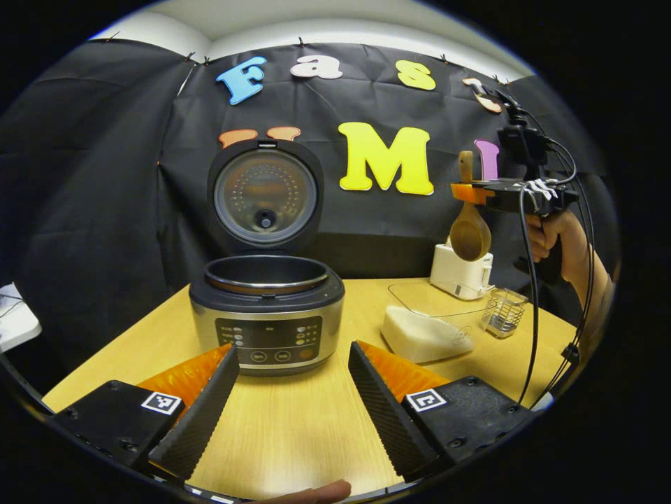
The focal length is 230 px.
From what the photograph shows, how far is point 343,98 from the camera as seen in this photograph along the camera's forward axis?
636 mm

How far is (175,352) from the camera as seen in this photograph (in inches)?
9.81

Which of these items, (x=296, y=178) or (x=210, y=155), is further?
(x=210, y=155)

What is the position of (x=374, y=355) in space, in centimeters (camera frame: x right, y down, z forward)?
(2.7, 7.1, 12.0)

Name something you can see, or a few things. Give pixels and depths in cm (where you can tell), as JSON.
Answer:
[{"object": "wooden spoon", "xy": [470, 231]}, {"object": "chopstick holder", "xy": [503, 313]}, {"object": "rice cooker", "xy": [267, 311], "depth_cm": 20.9}]

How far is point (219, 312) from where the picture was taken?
0.198m

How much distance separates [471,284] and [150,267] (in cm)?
109.2

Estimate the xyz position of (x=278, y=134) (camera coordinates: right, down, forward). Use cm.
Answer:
(-18.4, -47.7, 67.0)

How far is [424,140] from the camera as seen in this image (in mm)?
651

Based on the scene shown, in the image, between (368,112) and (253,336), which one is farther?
(368,112)

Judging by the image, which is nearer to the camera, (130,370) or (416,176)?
(130,370)

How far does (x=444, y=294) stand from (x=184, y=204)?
95.9cm

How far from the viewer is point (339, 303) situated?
25.8 cm

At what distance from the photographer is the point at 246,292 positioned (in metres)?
0.229

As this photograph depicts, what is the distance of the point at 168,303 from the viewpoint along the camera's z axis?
41.5 cm

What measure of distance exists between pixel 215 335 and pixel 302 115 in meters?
0.818

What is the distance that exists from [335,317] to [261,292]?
94 mm

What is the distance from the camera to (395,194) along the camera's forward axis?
2.299 feet
